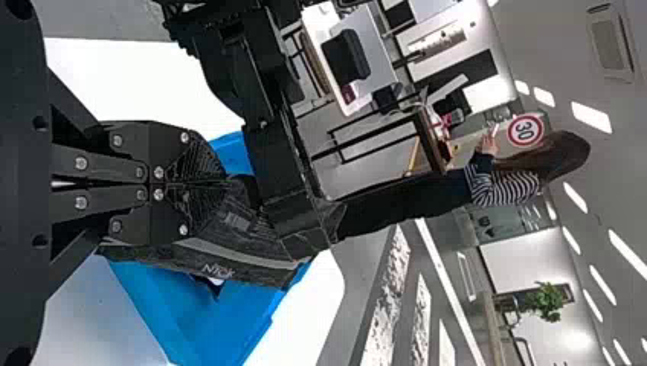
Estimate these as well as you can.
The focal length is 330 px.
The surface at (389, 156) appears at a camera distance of 181.0 inches.
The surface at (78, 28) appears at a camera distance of 52.9 inches.
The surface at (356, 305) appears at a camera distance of 97.4 inches.
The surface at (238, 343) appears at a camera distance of 14.8 inches.
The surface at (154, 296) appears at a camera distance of 12.2 inches.
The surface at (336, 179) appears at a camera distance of 112.6 inches.
